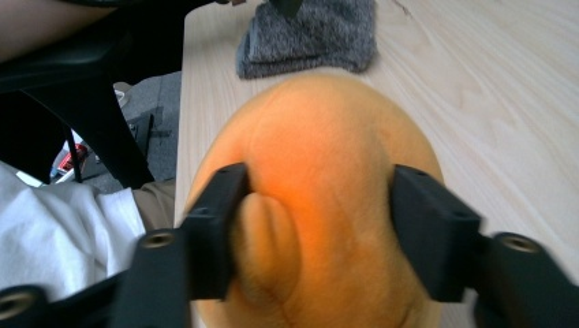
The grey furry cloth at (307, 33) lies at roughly 28 cm from the camera.
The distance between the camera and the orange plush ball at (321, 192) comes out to 9 cm.
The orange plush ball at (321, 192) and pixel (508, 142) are 18 cm apart.
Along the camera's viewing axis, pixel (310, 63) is 29 cm out.
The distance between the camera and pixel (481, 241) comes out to 7 cm.
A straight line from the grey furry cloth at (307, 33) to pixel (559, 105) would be 21 cm long.
